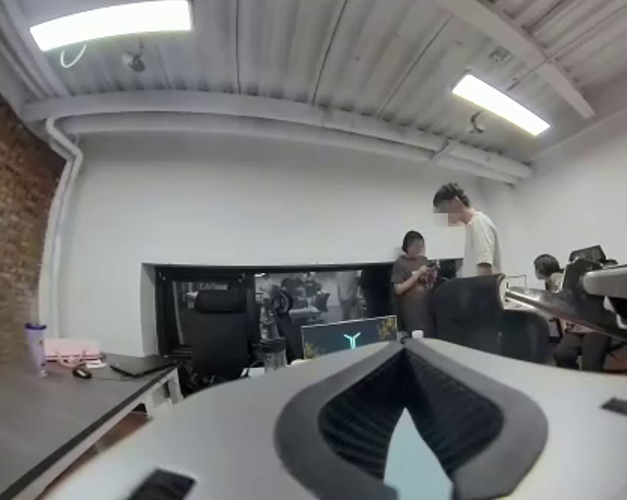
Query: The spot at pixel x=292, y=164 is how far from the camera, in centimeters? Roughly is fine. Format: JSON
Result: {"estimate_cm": 210}
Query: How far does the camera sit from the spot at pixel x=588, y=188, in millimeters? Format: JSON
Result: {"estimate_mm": 1177}
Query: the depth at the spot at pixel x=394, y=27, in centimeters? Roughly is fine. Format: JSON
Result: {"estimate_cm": 109}
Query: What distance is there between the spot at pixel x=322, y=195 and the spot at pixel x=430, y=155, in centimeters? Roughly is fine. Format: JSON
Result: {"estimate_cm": 113}
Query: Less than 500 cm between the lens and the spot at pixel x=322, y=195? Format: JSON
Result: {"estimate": true}
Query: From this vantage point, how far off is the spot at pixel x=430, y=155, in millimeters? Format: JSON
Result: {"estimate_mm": 1855}
